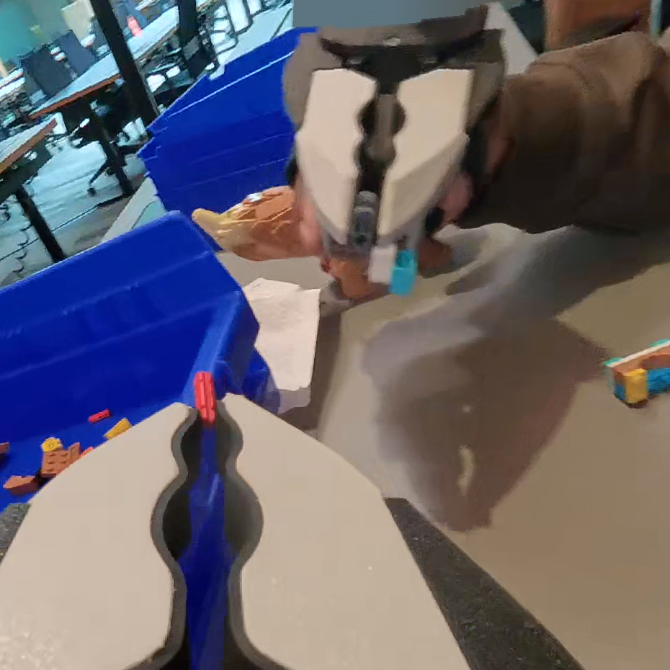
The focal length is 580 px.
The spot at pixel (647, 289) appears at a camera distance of 40.6 cm.
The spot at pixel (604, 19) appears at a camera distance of 159.3 cm.
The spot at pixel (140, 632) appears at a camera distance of 6.4 cm.
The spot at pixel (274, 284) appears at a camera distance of 54.1 cm.
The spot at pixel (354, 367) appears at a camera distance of 41.6 cm.
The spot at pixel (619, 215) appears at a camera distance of 42.2 cm.
